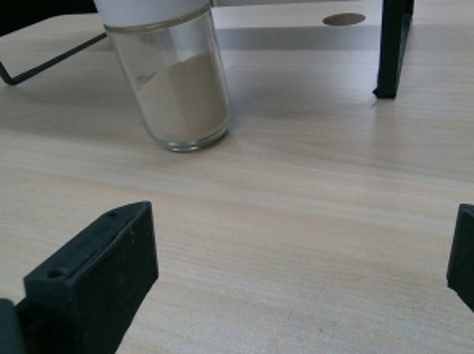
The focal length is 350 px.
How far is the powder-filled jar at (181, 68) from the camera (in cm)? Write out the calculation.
Actual size: about 5.8 cm
Opposite edges: (127, 79), (221, 61)
Size in the image = sqrt((221 - 127)^2 + (79 - 61)^2) = 96 px
Distance = focal length * actual size / size in the image = 350 * 5.8 / 96 = 21.1 cm
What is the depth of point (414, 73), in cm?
28.8
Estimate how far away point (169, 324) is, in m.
0.145
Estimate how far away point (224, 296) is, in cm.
15.1
